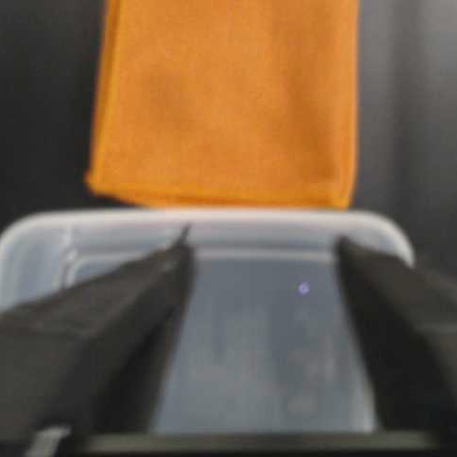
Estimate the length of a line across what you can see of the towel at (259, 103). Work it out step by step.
Actual size ≈ 16.0 cm
Edges: (94, 102), (357, 104)
Size in pixels = √((357 - 94)² + (104 - 102)²) = 263 px
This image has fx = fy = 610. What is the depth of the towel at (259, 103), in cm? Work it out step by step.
Distance = focal length · actual size / size in pixels = 610 · 16.0 / 263 = 37.1 cm
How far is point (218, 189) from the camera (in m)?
0.355
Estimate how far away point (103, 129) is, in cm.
36.2
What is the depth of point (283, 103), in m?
0.363
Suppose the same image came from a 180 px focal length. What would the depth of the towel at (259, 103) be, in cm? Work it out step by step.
Distance = focal length · actual size / size in pixels = 180 · 16.0 / 263 = 11.0 cm
